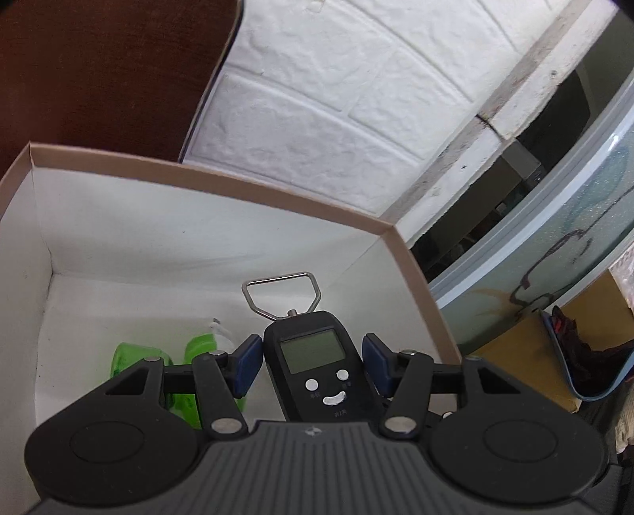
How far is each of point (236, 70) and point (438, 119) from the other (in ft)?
0.55

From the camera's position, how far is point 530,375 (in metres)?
0.58

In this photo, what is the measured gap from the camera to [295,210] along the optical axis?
190 millimetres

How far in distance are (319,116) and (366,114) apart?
3.7 cm

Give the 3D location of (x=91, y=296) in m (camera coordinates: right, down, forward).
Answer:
(-0.165, 0.021, 0.175)

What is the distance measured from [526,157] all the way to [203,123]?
1.68 m

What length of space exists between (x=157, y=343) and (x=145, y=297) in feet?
0.13

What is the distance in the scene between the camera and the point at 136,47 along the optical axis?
8.8 centimetres

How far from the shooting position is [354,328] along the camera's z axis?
25.9 centimetres

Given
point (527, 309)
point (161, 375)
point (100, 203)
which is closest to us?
point (161, 375)

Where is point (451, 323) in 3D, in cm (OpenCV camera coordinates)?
(29.8, 11.6, 57.6)

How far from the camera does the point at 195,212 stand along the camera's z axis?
0.17 metres

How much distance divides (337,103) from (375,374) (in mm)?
180

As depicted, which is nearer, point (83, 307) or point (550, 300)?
point (83, 307)

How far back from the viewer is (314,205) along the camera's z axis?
0.19 m

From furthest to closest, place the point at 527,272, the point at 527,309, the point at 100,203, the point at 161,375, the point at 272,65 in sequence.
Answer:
the point at 527,309 → the point at 527,272 → the point at 272,65 → the point at 100,203 → the point at 161,375

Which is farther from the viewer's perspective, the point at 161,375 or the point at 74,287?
the point at 74,287

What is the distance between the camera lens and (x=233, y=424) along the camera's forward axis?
61 millimetres

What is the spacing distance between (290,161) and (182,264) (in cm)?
11.5

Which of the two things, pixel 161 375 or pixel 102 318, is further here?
pixel 102 318

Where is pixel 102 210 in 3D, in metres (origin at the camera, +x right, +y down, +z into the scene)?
(-0.121, -0.034, 0.136)

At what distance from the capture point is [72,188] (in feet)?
0.38

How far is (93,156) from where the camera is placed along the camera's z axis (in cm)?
10.9
